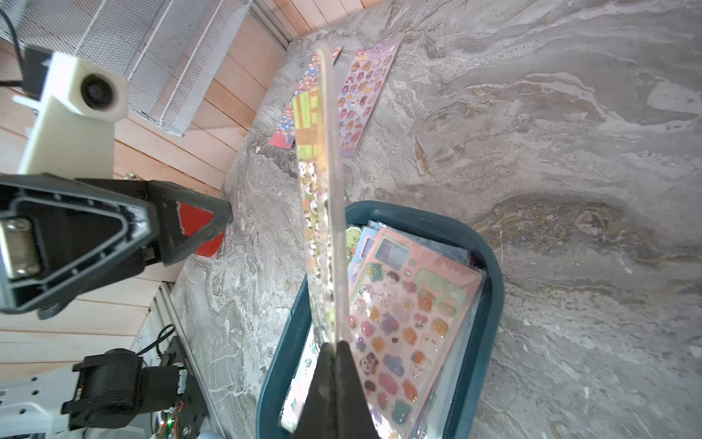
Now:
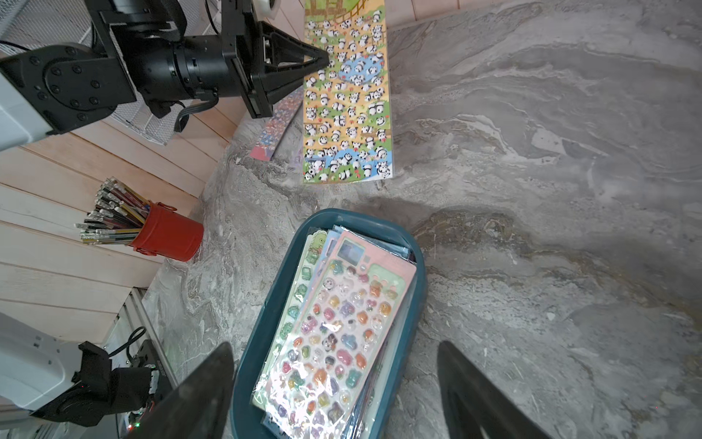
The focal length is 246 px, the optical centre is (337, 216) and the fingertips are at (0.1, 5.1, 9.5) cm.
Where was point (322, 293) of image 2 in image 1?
[358, 303]
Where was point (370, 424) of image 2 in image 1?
out of view
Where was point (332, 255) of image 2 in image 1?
[369, 256]
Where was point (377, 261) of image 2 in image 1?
[427, 266]
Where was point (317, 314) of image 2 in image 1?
[353, 328]
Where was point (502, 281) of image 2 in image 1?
[608, 296]
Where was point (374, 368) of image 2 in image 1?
[427, 400]
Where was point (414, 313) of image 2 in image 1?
[483, 337]
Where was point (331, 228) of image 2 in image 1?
[366, 224]
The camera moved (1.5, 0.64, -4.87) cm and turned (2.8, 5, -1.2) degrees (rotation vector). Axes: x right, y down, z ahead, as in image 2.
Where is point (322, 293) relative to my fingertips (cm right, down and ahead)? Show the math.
In image 1: (358, 303)
Lens distortion: small
Corrected for the turn = (358, 303) rotated by (-2.8, -5, 1.2) degrees = (335, 317)
Disparity in y = 317 - 293 = 24 px
Pixels from centre = 317 - 216 = 101 px
Depth = (focal length · move down - pixels from centre · move ahead) / disparity = (246 · 0.64 - 101 · (-4.87)) / 24 = (157.44 - (-491.87)) / 24 = 649.31 / 24 = 27.1 cm
Right of the camera ≈ -1.6 cm
Down from the camera ≈ 7.9 cm
Offset = (right, down, depth) - fingertips = (-1.6, 7.9, 27.1) - (0.1, 5.1, 9.5) = (-1.7, 2.8, 17.6) cm
If I closed now, would that point be between the fingertips? no
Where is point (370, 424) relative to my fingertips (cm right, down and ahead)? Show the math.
In image 1: out of view, so can't triangulate
Depth by eye ≈ 22.4 cm
Right of the camera ≈ 3.1 cm
Down from the camera ≈ 17.7 cm
Offset = (right, down, depth) - fingertips = (3.1, 17.7, 22.4) - (0.1, 5.1, 9.5) = (3.0, 12.6, 12.9) cm
If I closed now, would that point be between the fingertips? no
